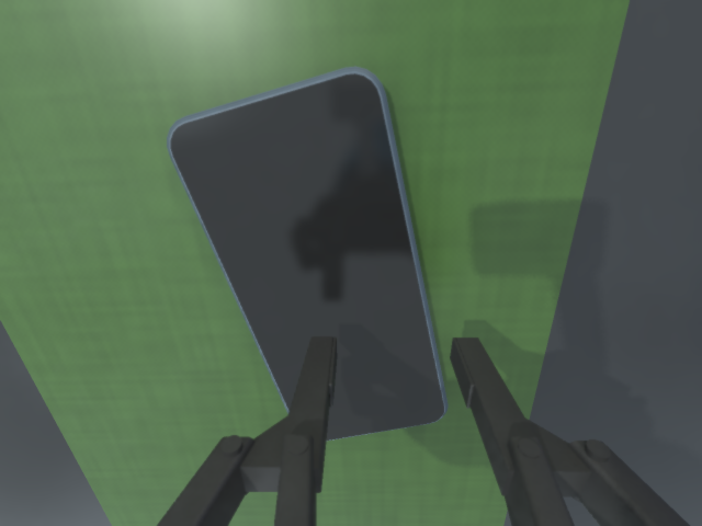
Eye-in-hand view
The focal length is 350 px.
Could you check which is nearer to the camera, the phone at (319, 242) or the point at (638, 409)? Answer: the phone at (319, 242)
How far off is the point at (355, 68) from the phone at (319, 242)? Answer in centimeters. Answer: 5.6 cm
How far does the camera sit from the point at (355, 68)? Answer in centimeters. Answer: 10.2 cm
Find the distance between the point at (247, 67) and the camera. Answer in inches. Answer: 4.3 in
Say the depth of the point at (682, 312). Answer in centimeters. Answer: 14.4 cm
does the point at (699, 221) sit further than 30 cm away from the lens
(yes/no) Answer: no
